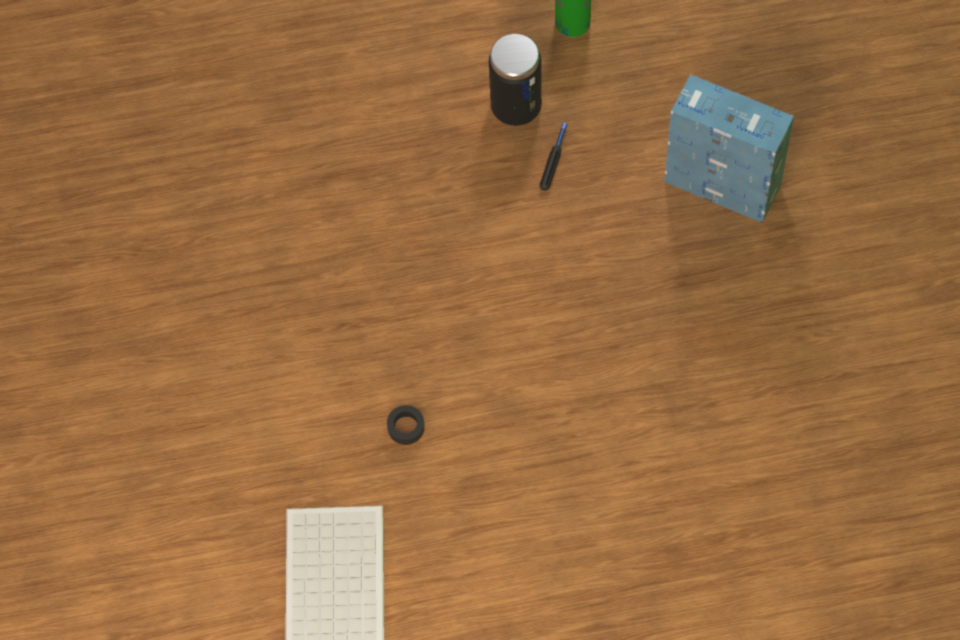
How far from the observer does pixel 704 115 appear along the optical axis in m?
3.132

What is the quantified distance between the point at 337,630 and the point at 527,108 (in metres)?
0.810

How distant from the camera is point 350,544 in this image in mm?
3091

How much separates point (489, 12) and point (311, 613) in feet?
3.174

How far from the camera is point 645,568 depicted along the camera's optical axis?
10.114 feet

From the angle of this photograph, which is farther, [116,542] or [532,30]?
[532,30]

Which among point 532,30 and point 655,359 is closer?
point 655,359

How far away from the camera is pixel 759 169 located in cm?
316.1

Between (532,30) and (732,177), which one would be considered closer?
(732,177)

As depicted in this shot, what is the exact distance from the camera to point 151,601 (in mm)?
3083

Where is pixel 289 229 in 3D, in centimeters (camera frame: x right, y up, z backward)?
(-27.3, 13.0, -330.9)

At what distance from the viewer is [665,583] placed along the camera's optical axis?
3.073 meters

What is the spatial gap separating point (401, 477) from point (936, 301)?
2.592ft

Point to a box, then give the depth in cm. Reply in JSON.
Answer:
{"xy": [727, 148], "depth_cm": 315.2}

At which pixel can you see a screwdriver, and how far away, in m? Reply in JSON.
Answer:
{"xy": [552, 161], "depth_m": 3.326}

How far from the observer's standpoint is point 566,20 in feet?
11.104

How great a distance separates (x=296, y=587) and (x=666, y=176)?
0.796 m

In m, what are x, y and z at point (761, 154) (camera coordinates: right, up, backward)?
(0.381, 0.224, -3.123)

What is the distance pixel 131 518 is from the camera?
10.280ft
